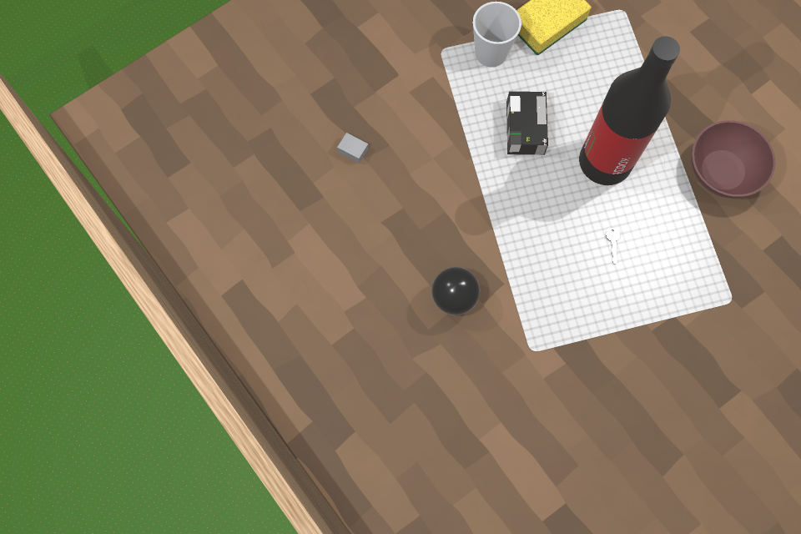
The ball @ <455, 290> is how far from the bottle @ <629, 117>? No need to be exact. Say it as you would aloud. Thirty centimetres
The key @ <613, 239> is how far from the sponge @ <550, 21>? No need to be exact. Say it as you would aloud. Thirty-three centimetres
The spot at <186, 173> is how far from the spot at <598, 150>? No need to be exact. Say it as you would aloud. Fifty-seven centimetres
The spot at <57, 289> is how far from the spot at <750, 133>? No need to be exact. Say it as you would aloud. One hundred forty-two centimetres
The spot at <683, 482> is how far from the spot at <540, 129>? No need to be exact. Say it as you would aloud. Fifty centimetres
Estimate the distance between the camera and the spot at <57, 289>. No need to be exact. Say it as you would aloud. One hundred ninety-six centimetres
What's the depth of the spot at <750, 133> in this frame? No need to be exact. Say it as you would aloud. One hundred twenty-seven centimetres
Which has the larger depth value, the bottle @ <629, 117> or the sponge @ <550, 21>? The sponge
